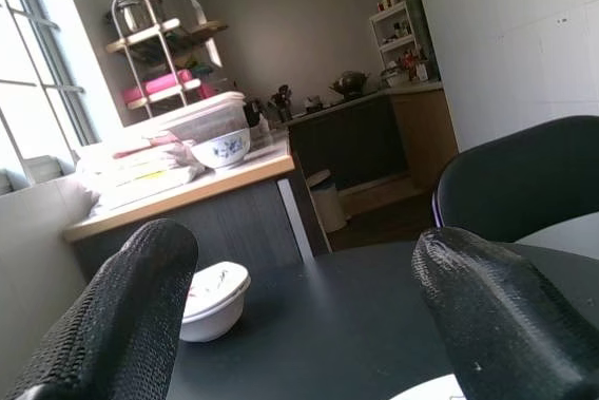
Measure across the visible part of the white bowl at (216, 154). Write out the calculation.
Real size ≈ 10.3 cm
Edge pixels: (198, 161), (249, 143)
Size in the image = √((249 - 198)² + (161 - 143)²) = 54 px
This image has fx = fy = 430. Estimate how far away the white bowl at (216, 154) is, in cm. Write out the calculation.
Depth = focal length · real size / size in the image = 430 · 10.3 / 54 = 82.0 cm
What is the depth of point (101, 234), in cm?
78.0
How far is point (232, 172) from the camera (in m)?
0.77
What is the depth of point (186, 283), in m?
0.10
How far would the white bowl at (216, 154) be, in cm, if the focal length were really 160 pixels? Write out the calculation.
Depth = focal length · real size / size in the image = 160 · 10.3 / 54 = 30.5 cm
